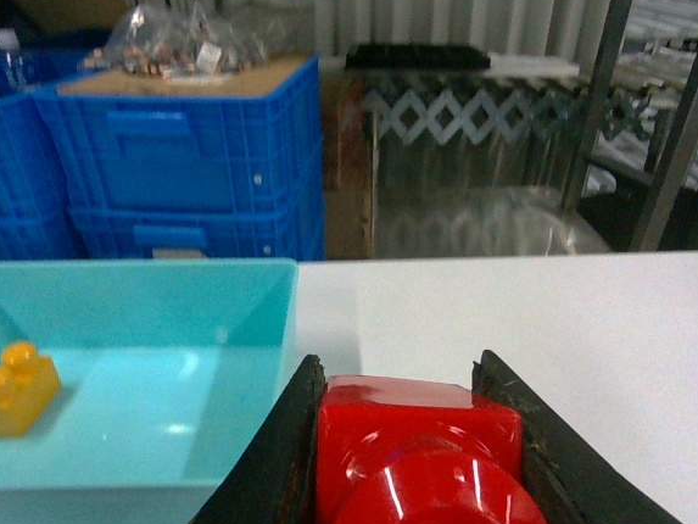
> Which object, the spot at (183, 367) or the spot at (683, 508), has more distance to the camera? Reply in plain English.
the spot at (183, 367)
> Which would the camera see as farther away: the spot at (565, 115) or the spot at (367, 168)? Reply in plain English.
The spot at (565, 115), it's more distant.
> is the spot at (207, 369) behind the spot at (249, 190) depth-wise
(Y/N)
N.
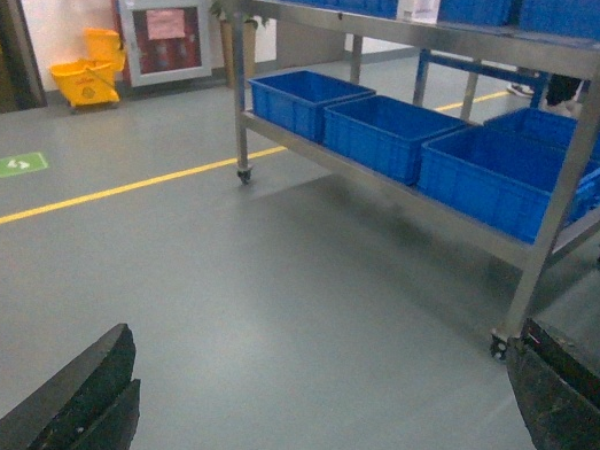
> Which would the camera see as farther away: the spot at (375, 123) or the spot at (475, 192)? Reply in plain English.
The spot at (375, 123), it's more distant.
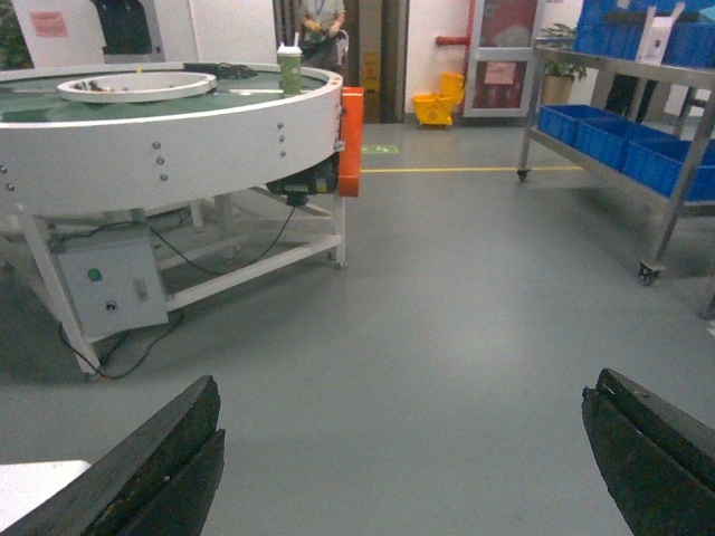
> Which would the camera see as farther away: the spot at (167, 303) or the spot at (601, 140)? Reply in plain English.
The spot at (601, 140), it's more distant.
